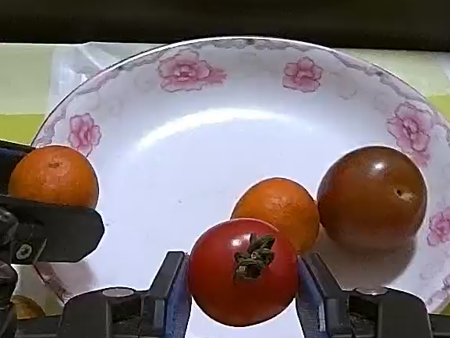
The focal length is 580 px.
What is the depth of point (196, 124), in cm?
27.6
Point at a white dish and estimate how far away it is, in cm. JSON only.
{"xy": [176, 127], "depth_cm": 27.4}
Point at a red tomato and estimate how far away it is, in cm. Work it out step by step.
Location: (242, 268)
Opposite edges: (242, 218), (242, 325)
Apparent size = 325 − 218 = 107 px
Physical size ≈ 2.6 cm
Distance = focal length × physical size ÷ apparent size = 580 × 2.6 ÷ 107 = 14.1 cm
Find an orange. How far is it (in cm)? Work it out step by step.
Location: (285, 204)
Opposite edges: (247, 190), (319, 230)
Apparent size = √((319 − 247)² + (230 − 190)²) = 82 px
Physical size ≈ 3.0 cm
Distance = focal length × physical size ÷ apparent size = 580 × 3.0 ÷ 82 = 21.2 cm
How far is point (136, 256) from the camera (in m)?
0.220
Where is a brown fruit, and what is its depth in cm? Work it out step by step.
Location: (371, 197)
Opposite edges: (317, 199), (426, 199)
Apparent size = 426 − 317 = 109 px
Physical size ≈ 4.1 cm
Distance = focal length × physical size ÷ apparent size = 580 × 4.1 ÷ 109 = 21.8 cm
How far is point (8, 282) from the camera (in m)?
0.113
